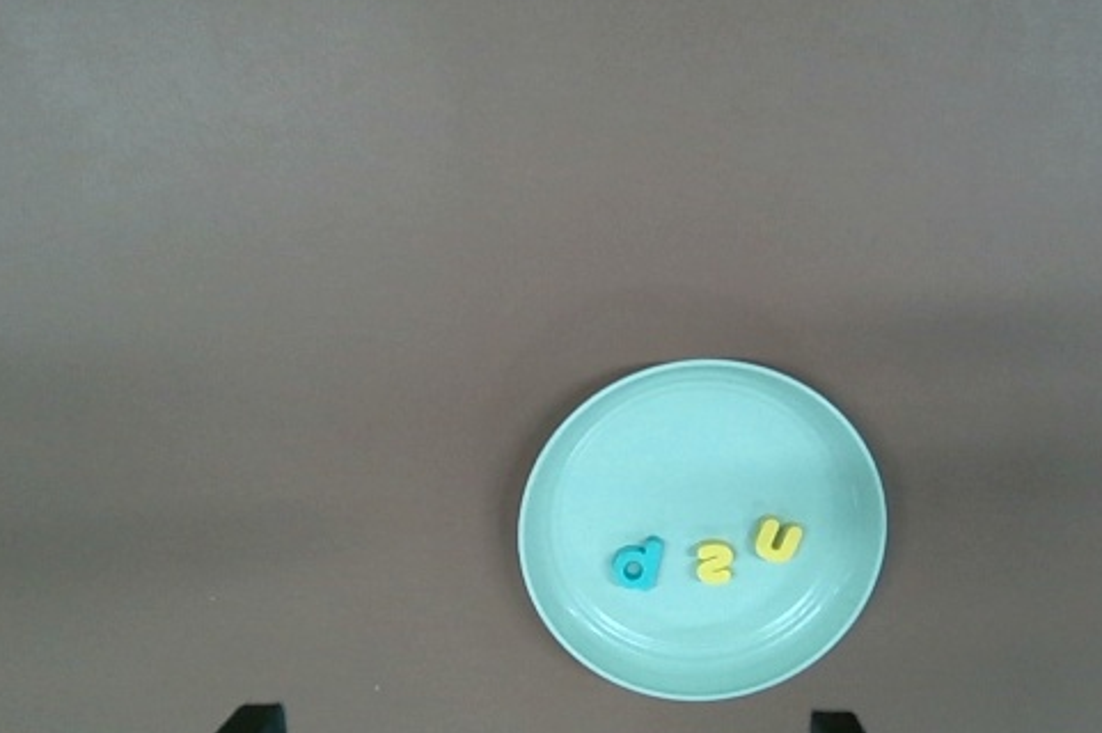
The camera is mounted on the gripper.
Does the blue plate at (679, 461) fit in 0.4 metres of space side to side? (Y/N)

Y

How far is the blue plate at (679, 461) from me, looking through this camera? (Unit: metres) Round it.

0.49 metres

